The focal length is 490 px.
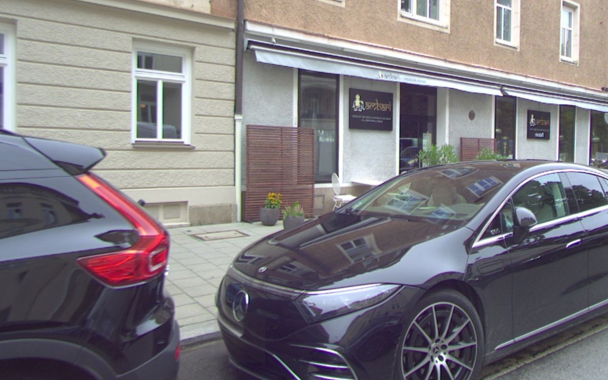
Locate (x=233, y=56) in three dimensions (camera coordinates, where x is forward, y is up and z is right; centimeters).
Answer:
(960, 250, -134)

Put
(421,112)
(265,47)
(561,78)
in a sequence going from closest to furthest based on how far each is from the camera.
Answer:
(265,47) → (421,112) → (561,78)

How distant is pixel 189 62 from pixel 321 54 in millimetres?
2808

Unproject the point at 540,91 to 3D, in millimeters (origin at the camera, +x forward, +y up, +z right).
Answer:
(15053, 3033, 7603)

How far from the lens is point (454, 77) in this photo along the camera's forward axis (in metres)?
12.8

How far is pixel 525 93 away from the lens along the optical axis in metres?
14.5

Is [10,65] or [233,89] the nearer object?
[10,65]

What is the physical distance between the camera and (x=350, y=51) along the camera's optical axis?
11.2 meters

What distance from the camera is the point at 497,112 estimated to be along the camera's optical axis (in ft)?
46.9

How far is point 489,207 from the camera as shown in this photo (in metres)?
5.78

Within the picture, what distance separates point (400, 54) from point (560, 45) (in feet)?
25.6

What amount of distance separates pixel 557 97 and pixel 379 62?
7.82 meters

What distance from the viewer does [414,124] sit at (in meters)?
15.3

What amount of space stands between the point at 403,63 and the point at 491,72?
3.51 metres

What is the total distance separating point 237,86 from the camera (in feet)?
31.7

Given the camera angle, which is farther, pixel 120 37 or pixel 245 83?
pixel 245 83

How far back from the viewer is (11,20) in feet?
25.4

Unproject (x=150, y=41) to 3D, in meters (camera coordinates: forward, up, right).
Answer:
(8.96, 2.56, -2.72)

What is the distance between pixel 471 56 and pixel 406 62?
105 inches

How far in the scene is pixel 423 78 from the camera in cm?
1208

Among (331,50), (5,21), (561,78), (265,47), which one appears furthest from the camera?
(561,78)

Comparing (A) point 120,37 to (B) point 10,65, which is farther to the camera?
(A) point 120,37

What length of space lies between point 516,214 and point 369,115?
7440 mm
